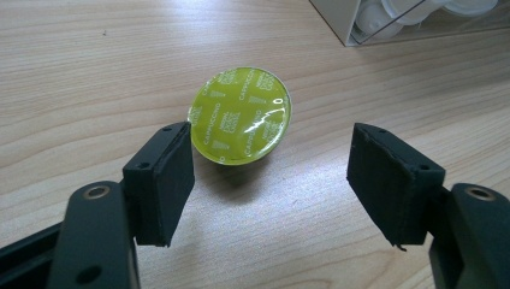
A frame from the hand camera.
How wide is the green foil-topped coffee capsule near (239, 111) where the fingers would close on it? Roughly is fine.
About 2 inches

Work out how far the green foil-topped coffee capsule near (239, 111) is from the camera's viewpoint. Roughly is fine.
About 5 inches

